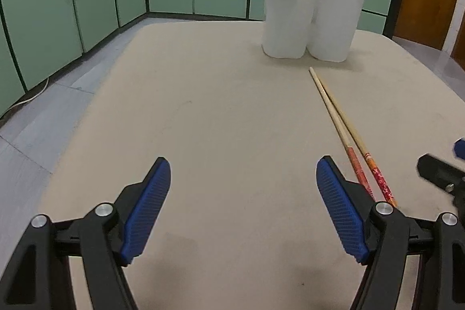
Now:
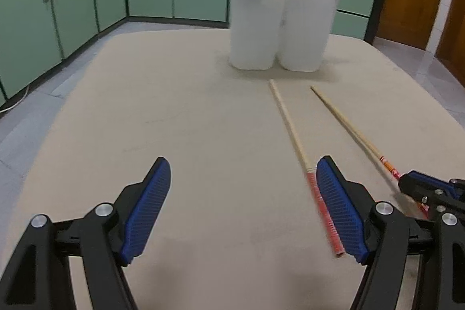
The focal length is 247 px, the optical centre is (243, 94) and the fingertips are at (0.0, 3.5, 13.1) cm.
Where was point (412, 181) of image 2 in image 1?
[436, 165]
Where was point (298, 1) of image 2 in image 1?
out of view
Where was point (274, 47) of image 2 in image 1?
[306, 37]
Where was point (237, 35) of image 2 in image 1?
[272, 26]
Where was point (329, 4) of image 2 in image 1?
out of view
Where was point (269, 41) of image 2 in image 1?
[301, 31]
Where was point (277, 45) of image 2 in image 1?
[308, 35]
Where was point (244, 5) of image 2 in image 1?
out of view
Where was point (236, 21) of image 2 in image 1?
[271, 12]
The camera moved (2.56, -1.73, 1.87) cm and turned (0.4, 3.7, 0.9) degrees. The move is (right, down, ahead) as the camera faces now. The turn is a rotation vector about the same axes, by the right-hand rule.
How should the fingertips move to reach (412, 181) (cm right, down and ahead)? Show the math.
In image 1: (436, 165)
Lens distortion: too large to triangulate
Estimated depth: about 16.2 cm
Right of the camera: about 14.2 cm
Down from the camera: about 7.3 cm
Offset = (right, down, depth) - fingertips = (14.2, 7.3, 16.2) - (0.0, 3.5, 13.1) = (14.2, 3.8, 3.1) cm
If I closed now, would that point be between the fingertips? no
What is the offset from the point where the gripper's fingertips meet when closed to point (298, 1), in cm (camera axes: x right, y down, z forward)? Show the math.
In image 1: out of view, so can't triangulate
Estimated depth: about 29.6 cm
Right of the camera: about 7.2 cm
Down from the camera: about -11.9 cm
Offset = (right, down, depth) - fingertips = (7.2, -11.9, 29.6) - (0.0, 3.5, 13.1) = (7.2, -15.4, 16.5) cm
If I closed now, would that point be between the fingertips? no
